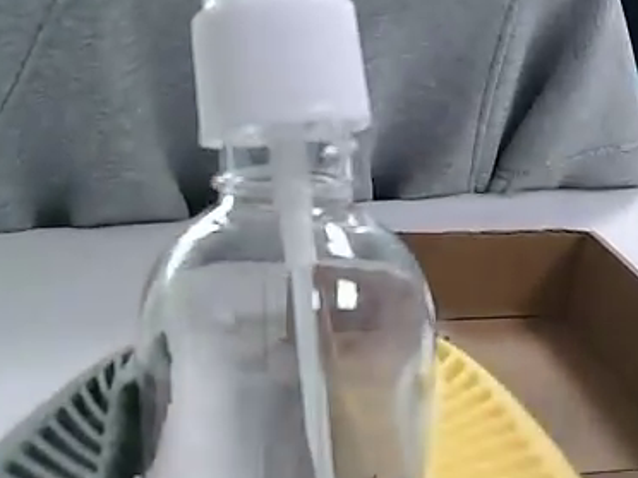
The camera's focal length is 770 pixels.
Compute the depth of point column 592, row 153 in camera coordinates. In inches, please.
21 in

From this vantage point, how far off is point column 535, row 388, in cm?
36 cm

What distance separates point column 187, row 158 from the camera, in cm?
46 cm

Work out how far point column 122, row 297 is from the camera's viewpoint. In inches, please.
16 in

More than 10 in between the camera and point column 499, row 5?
yes

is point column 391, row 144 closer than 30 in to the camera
yes

